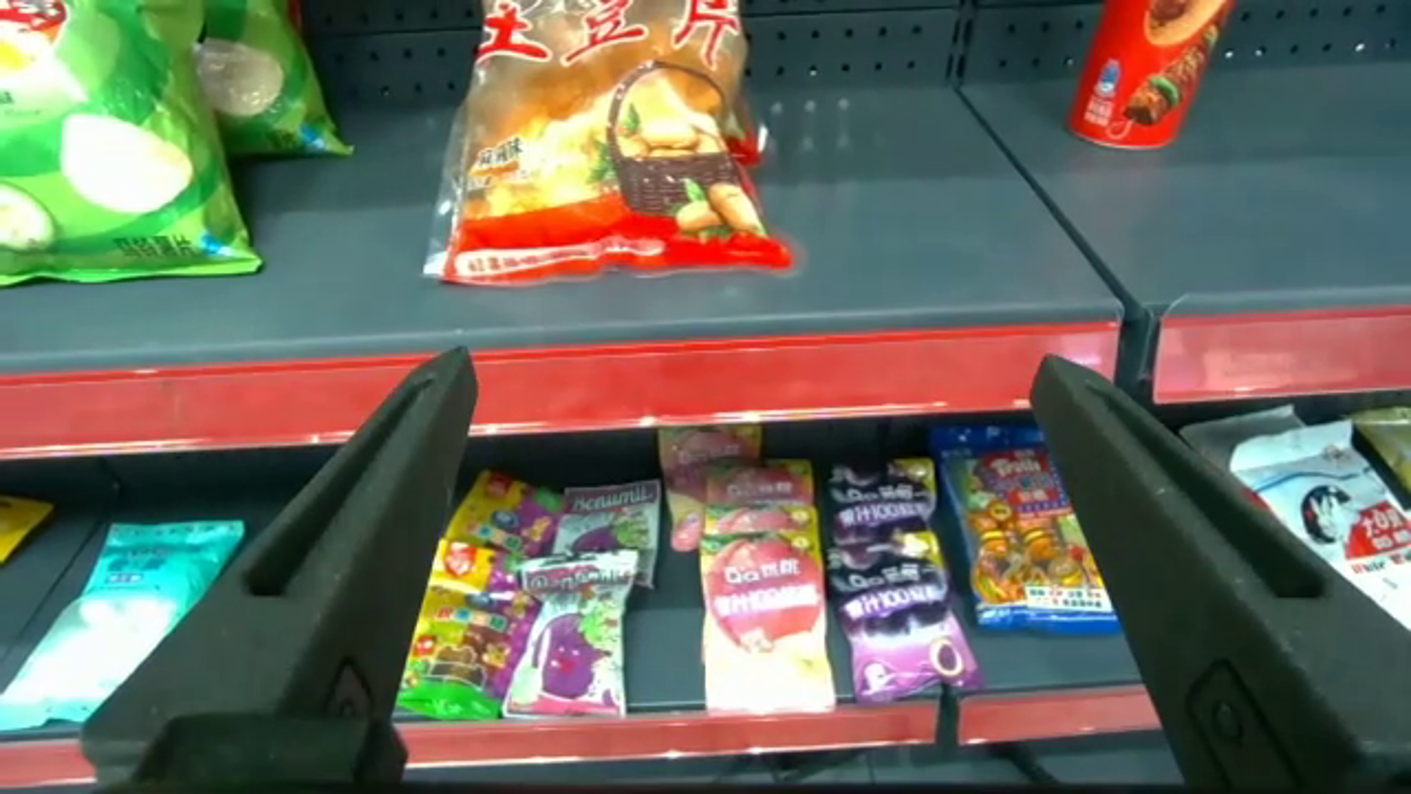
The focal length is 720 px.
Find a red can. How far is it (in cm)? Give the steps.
Location: (1158, 34)
Endpoints: (1091, 47), (1198, 83)
Apparent size = √((1198 − 1091)² + (83 − 47)²) = 113 px
Actual size ≈ 6.4 cm
Distance = focal length × actual size / apparent size = 720 × 6.4 / 113 = 40.8 cm
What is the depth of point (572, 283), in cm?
35.9
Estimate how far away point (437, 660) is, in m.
0.628
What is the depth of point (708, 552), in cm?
67.6
